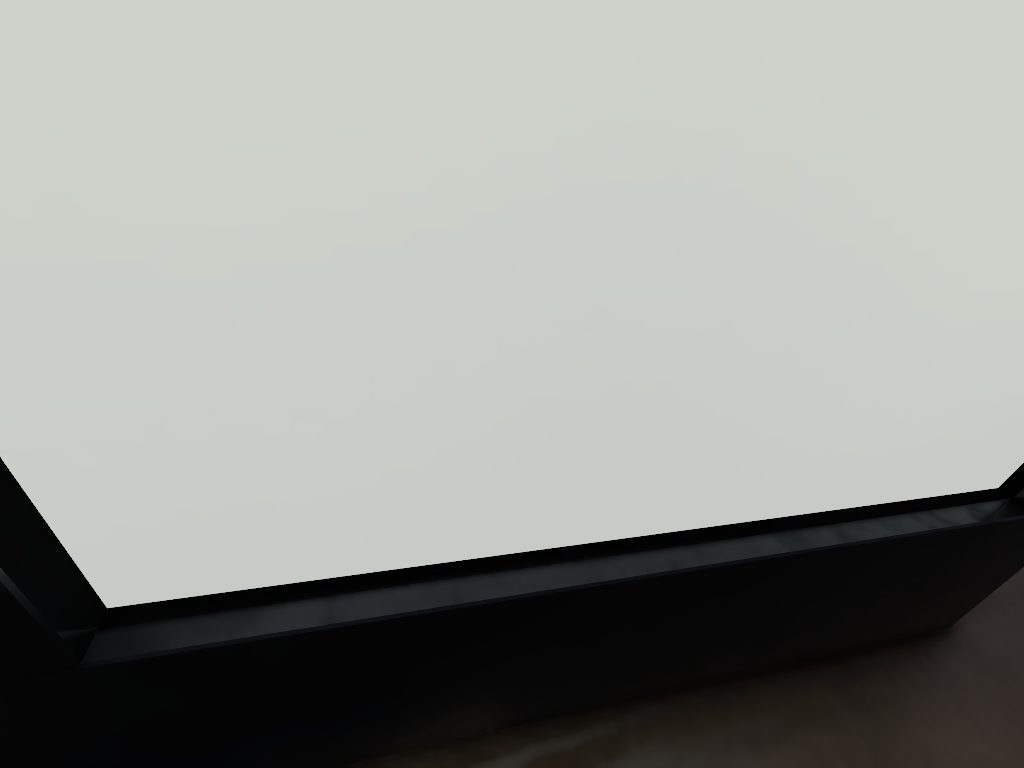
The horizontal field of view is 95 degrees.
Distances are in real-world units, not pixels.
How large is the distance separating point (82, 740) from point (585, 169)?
48.7cm

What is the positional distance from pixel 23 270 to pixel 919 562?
70.8cm

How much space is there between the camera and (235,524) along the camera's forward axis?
0.939ft

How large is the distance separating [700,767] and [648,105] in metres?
0.595

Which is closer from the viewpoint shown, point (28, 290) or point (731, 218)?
point (28, 290)

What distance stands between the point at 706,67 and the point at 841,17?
6.1 cm

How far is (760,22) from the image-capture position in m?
0.191

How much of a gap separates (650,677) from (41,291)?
1.873 ft

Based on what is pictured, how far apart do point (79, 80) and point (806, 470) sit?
1.605ft

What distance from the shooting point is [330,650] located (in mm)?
327

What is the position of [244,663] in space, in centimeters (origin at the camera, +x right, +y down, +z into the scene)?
(-17.8, 18.6, 31.3)

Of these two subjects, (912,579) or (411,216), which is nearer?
(411,216)

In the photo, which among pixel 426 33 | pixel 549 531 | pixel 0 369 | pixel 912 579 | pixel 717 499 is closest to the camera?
pixel 426 33

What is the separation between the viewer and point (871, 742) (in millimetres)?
514

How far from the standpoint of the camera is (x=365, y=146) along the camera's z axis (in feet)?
0.609

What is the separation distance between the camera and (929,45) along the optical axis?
21.2 cm

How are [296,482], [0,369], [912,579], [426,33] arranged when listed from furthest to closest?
1. [912,579]
2. [296,482]
3. [0,369]
4. [426,33]

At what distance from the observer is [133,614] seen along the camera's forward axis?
0.304m

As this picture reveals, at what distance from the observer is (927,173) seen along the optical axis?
0.824ft

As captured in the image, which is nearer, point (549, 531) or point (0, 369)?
point (0, 369)

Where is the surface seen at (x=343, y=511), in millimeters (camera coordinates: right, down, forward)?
(-108, 82, 301)

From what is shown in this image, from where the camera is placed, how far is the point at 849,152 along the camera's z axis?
234 mm

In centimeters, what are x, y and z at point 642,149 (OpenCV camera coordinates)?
(5.8, -10.5, 21.0)
